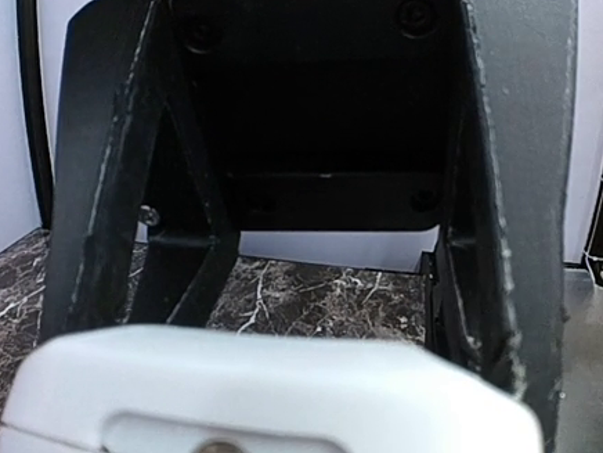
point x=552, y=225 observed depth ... 0.050 metres
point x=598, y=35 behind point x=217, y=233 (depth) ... 0.452 metres
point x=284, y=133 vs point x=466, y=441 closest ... point x=466, y=441
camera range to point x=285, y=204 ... 0.117 metres
